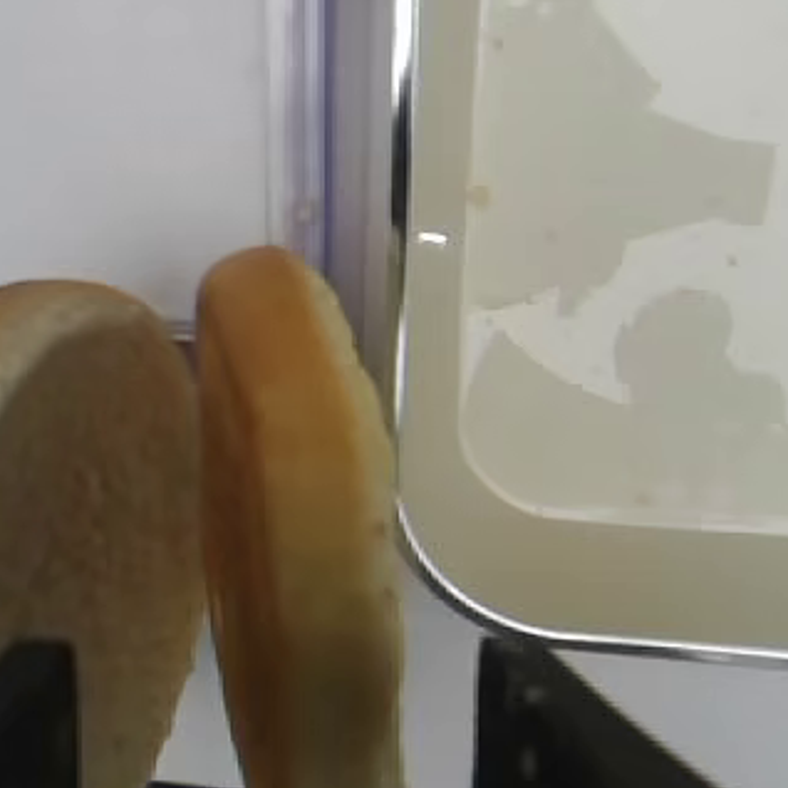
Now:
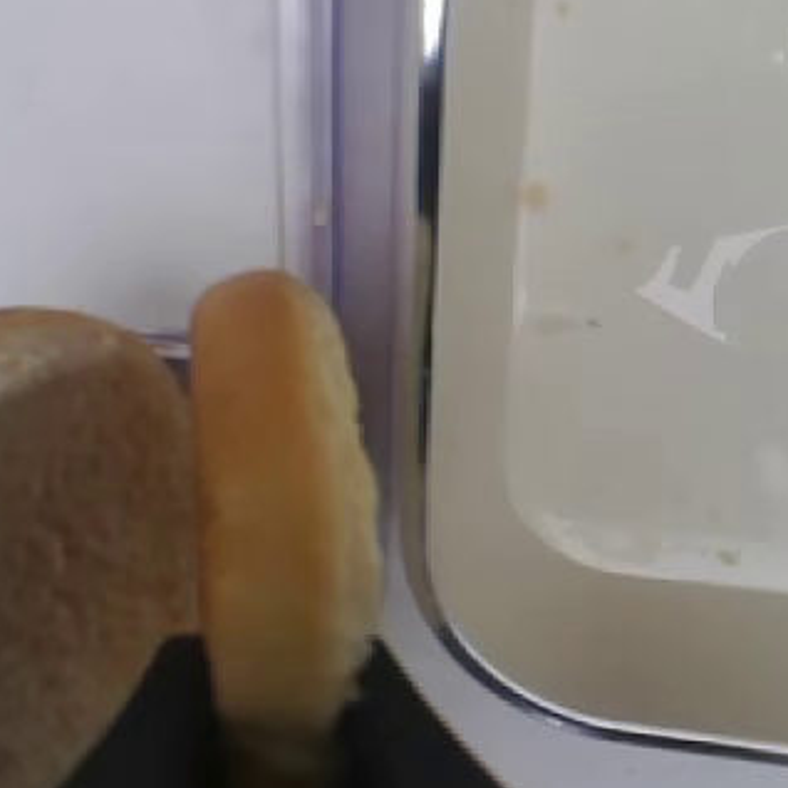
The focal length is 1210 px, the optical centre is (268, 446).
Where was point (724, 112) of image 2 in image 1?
[629, 127]
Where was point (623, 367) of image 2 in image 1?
[554, 341]
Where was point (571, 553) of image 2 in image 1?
[514, 505]
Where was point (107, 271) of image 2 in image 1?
[118, 268]
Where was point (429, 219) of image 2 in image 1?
[400, 217]
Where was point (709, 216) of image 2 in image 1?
[620, 212]
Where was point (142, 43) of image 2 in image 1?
[155, 73]
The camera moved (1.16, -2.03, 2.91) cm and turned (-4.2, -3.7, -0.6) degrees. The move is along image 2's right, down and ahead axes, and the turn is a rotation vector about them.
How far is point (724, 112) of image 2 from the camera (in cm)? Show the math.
Match in image 1: (629, 127)
Lens distortion: small
With the camera's turn undone = (629, 127) rotated by (4.2, 3.7, 0.6) degrees = (729, 26)
Parallax in y = 26 - 112 = -86 px
Pixels from centre = 26 - 446 = -420 px
Depth = (focal length · move down - pixels from centre · move ahead) / parallax = (1210 · (-2.03) - (-420) · 2.91) / (-86) = (-2456.3 - (-1222.2)) / (-86) = -1234.1 / (-86) = 14.3 cm
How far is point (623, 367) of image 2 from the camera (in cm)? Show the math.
Match in image 1: (554, 341)
Lens distortion: small
With the camera's turn undone = (554, 341) rotated by (4.2, 3.7, 0.6) degrees = (643, 252)
Parallax in y = 252 - 367 = -115 px
Pixels from centre = 252 - 446 = -194 px
Depth = (focal length · move down - pixels from centre · move ahead) / parallax = (1210 · (-2.03) - (-194) · 2.91) / (-115) = (-2456.3 - (-564.54)) / (-115) = -1891.76 / (-115) = 16.5 cm
